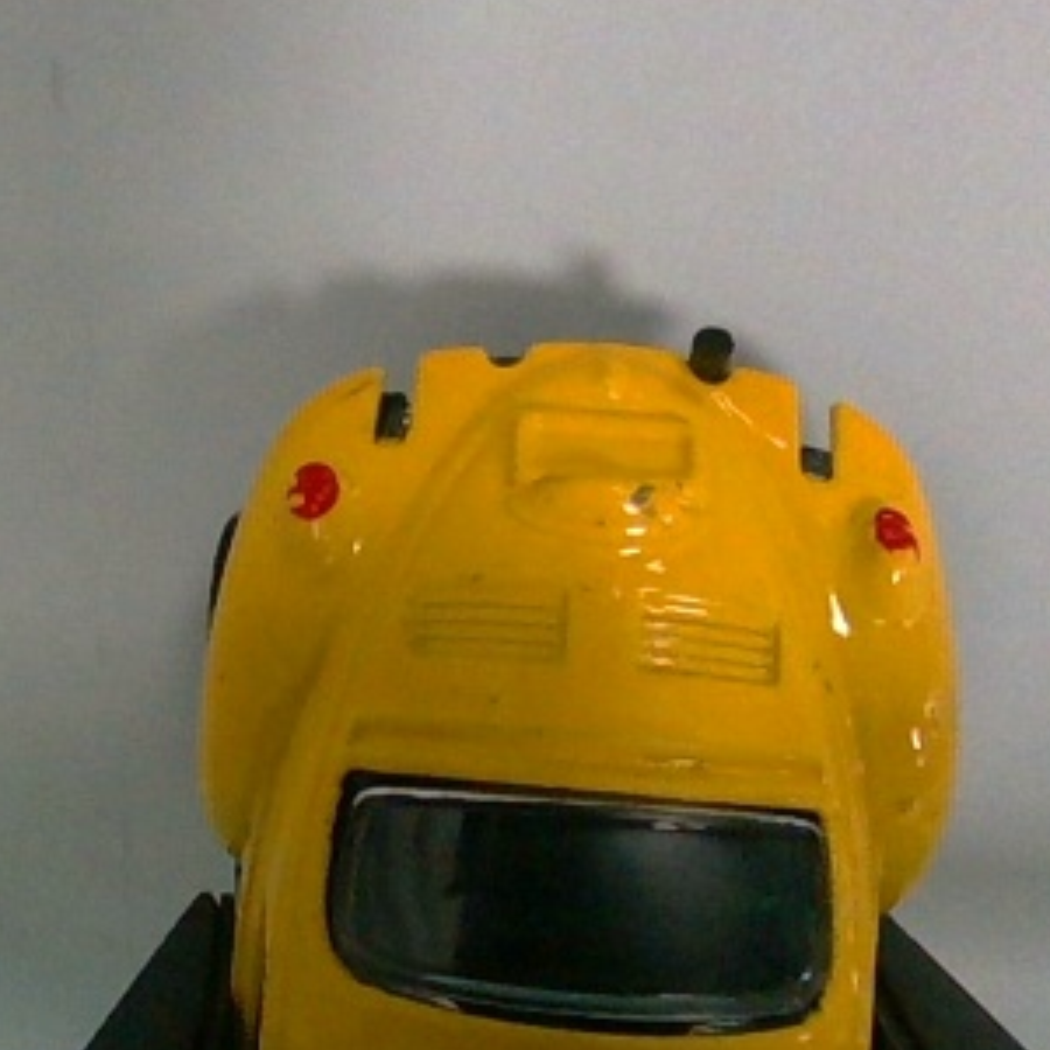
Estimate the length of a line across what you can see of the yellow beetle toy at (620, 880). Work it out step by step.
Real size ≈ 4.1 cm
Edge pixels: (243, 880), (915, 880)
Size in pixels = 915 − 243 = 672 px
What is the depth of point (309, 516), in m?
0.08
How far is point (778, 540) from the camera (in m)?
0.08
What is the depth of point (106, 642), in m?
0.12
